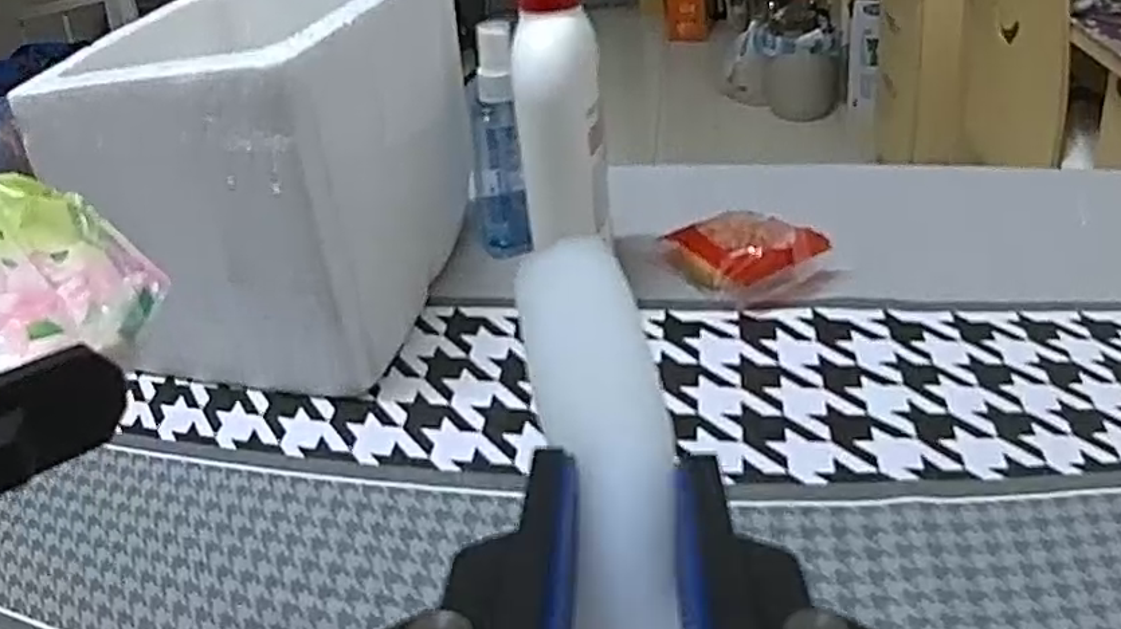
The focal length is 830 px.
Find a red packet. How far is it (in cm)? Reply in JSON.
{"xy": [748, 252], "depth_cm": 40.6}
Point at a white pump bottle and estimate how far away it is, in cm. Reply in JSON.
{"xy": [557, 116], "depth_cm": 35.4}
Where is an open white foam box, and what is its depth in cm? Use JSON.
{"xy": [259, 156], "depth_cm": 29.4}
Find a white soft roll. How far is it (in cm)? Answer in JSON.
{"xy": [595, 344], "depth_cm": 14.3}
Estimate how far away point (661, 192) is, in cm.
51.7
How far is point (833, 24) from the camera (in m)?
2.61
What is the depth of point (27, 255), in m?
0.13
